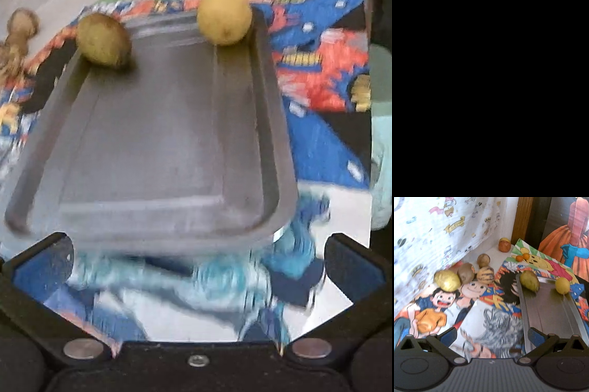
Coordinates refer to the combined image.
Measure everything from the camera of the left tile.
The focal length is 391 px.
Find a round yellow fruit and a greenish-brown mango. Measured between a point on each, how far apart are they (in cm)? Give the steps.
Round yellow fruit: at (225, 16), depth ~ 35.0 cm
Greenish-brown mango: at (103, 39), depth ~ 36.5 cm
Gap in the image plane ~ 11.9 cm
Depth gap = 36.5 - 35.0 = 1.5 cm
Straight-line distance = sqrt(gap in the image plane**2 + depth gap**2) = sqrt(11.9**2 + 1.5**2) = 12.0 cm
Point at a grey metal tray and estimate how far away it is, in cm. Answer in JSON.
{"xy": [152, 148], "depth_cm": 29.3}
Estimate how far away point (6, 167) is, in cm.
30.2
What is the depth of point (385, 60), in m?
0.760
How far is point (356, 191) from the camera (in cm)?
23.1
